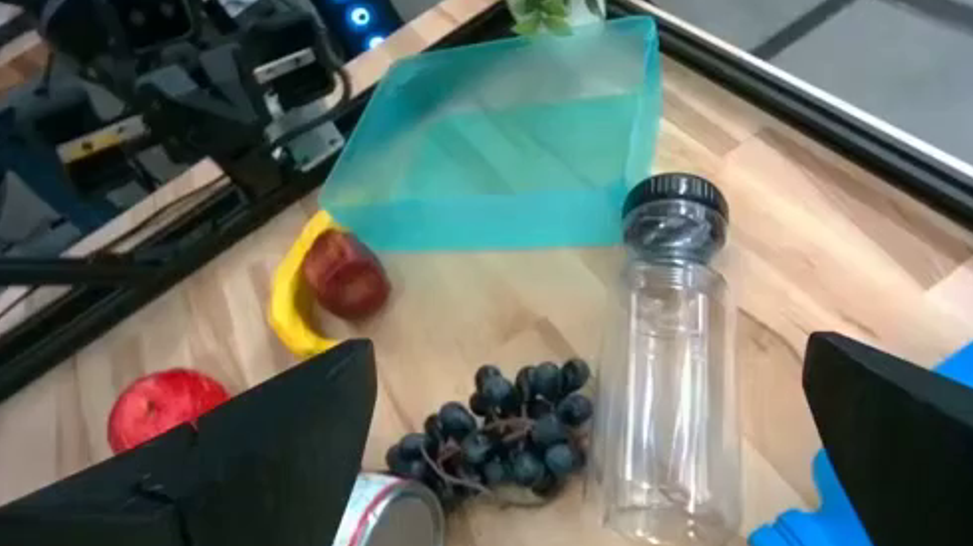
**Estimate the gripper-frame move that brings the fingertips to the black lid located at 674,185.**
Right 6.6 cm, down 3.8 cm and forward 28.6 cm.

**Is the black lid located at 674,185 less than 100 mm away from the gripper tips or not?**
Nope.

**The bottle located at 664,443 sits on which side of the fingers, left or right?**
Right.

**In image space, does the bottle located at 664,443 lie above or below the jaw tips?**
Below.

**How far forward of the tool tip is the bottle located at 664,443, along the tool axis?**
15.4 cm.

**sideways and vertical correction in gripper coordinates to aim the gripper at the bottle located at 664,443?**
Right 4.3 cm and down 12.7 cm.

